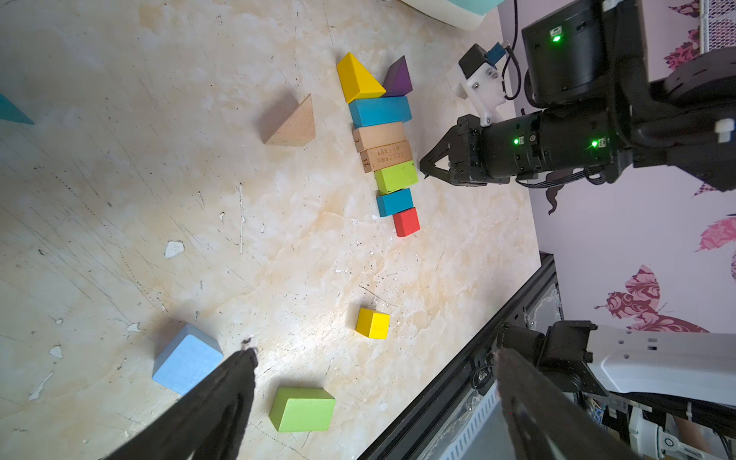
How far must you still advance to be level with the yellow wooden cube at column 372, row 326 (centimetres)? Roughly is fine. 14
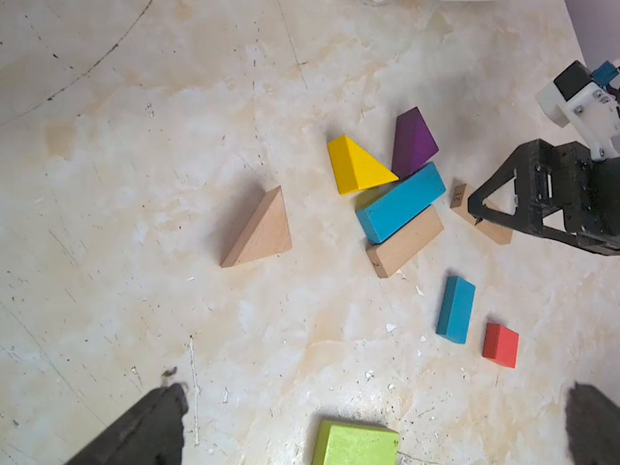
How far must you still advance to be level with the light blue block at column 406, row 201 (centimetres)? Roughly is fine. 24
